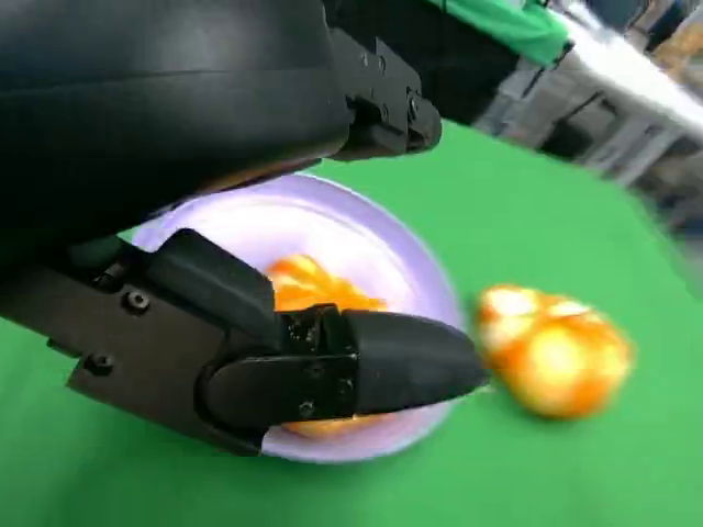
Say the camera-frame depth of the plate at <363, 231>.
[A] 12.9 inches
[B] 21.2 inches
A

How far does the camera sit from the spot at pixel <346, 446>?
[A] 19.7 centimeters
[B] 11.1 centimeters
A

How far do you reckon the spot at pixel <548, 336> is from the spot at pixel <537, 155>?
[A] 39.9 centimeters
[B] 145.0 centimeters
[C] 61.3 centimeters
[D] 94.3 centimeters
A

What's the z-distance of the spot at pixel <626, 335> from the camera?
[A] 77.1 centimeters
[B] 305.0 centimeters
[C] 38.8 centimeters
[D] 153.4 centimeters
C

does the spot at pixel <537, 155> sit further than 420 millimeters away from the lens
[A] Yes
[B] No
A

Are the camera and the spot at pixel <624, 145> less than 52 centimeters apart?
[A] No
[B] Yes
A

